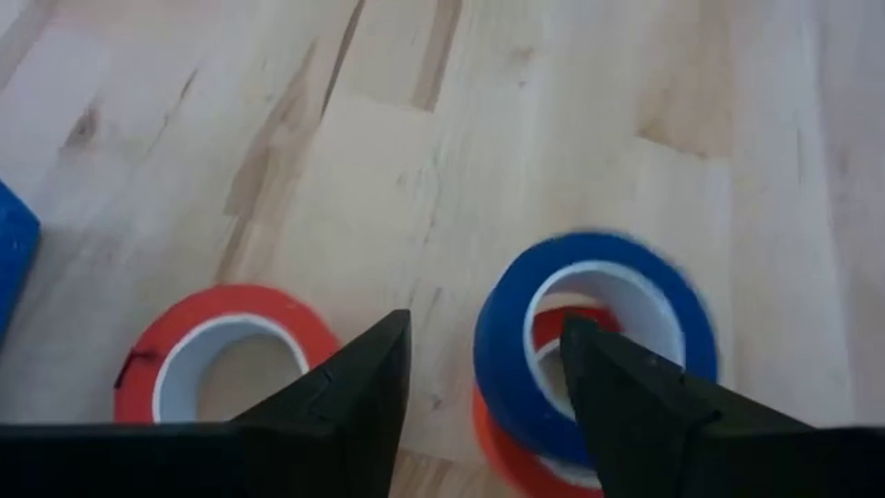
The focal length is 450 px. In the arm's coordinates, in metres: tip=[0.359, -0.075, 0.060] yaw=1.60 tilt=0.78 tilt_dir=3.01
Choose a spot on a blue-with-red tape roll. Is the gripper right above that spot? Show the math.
Blue-with-red tape roll: pixel (502, 346)
Spot straight below the gripper: (453, 368)
Offset right in the image ~ 0.009 m
Offset up in the image ~ 0.001 m
Image right, in the arm's axes = (cos(yaw), sin(yaw)) = (cos(1.60), sin(1.60)) = (-0.029, 1.000)
Image up, in the arm's axes = (-sin(yaw), cos(yaw)) = (-1.000, -0.029)
Move = offset right * image right + offset up * image up = 0.009 * (-0.029, 1.000) + 0.001 * (-1.000, -0.029) = (-0.001, 0.009) m
Goal = tip + move = (0.359, -0.075) + (-0.001, 0.009) = (0.358, -0.066) m
Length of the move = sqrt((-0.001)**2 + 0.009**2) = 0.009 m
Lined up (within 0.02 m)? 0.009 < 0.02, so yes
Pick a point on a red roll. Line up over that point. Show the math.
Red roll: pixel (228, 361)
Spot straight below the gripper: (453, 368)
Offset right in the image ~ -0.075 m
Offset up in the image ~ 0.000 m
Image right, in the arm's axes = (cos(yaw), sin(yaw)) = (cos(1.60), sin(1.60)) = (-0.029, 1.000)
Image up, in the arm's axes = (-sin(yaw), cos(yaw)) = (-1.000, -0.029)
Move = offset right * image right + offset up * image up = -0.075 * (-0.029, 1.000) + 0.000 * (-1.000, -0.029) = (0.002, -0.075) m
Goal = tip + move = (0.359, -0.075) + (0.002, -0.075) = (0.361, -0.150) m
Length of the move = sqrt(0.002**2 + (-0.075)**2) = 0.075 m
Lined up before moving (within 0.02 m)? 0.075 >= 0.02, so no
